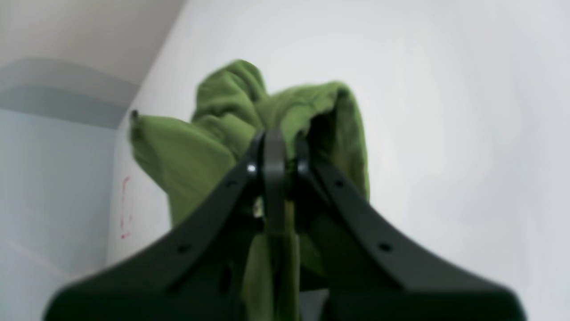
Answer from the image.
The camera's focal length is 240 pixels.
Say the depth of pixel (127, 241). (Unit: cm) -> 59.7 centimeters
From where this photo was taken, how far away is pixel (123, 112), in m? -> 0.849 meters
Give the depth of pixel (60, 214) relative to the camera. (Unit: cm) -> 72.9 centimeters
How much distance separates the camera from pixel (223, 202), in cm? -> 7.5 centimeters
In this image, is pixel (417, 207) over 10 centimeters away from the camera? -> yes
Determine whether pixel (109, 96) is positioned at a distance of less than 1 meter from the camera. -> yes
